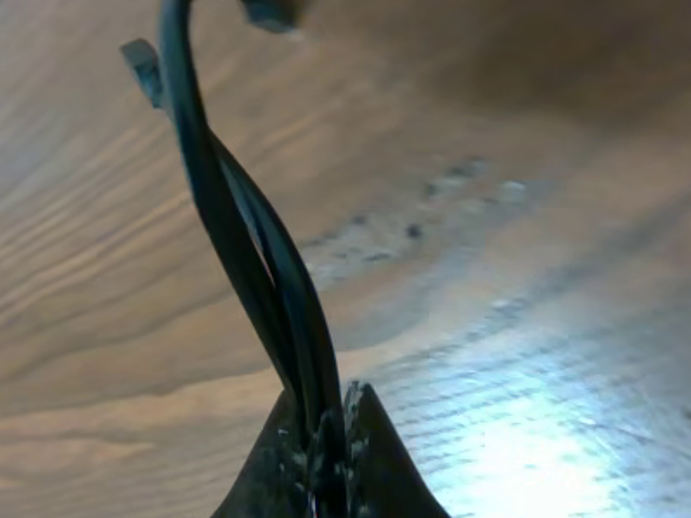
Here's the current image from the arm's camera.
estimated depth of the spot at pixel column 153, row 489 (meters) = 0.245
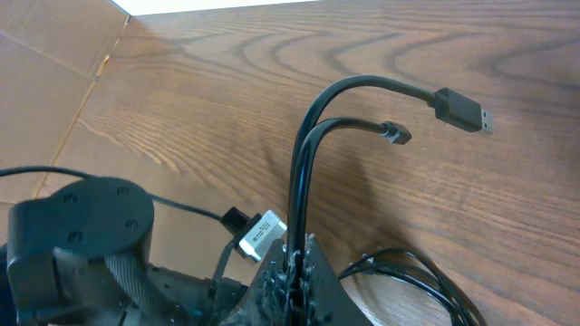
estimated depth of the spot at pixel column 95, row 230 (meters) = 0.158
